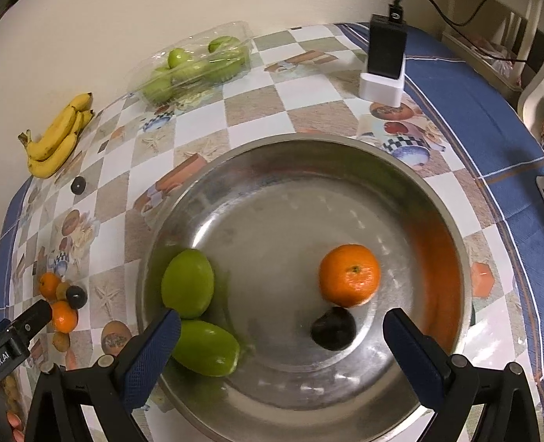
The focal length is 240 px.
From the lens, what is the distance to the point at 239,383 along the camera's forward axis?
0.143 meters

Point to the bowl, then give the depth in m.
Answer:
(430, 192), 0.140 m

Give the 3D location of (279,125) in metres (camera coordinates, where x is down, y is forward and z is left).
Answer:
(-0.100, 0.235, -0.007)

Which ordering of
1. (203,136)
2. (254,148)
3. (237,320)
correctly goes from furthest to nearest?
1. (203,136)
2. (254,148)
3. (237,320)

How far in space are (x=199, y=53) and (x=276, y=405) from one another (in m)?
0.473

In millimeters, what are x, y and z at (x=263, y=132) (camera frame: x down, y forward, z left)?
(-91, 234, 9)

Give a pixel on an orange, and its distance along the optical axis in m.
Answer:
(350, 276), 0.129 m

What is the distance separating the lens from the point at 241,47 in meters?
0.251

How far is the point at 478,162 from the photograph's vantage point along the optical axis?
0.173 meters

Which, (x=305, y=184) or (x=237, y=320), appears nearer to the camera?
(x=237, y=320)

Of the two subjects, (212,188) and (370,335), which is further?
(212,188)

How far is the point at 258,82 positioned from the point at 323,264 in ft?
0.835

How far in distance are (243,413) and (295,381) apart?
0.045 metres

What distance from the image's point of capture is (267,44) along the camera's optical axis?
0.329 meters

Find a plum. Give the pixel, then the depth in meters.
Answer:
(333, 328), 0.127 meters

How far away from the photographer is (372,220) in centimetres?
17.2

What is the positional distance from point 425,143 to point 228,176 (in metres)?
0.191

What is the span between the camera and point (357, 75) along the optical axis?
9.97 inches

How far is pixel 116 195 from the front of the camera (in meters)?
0.248

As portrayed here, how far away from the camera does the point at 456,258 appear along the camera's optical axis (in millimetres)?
120
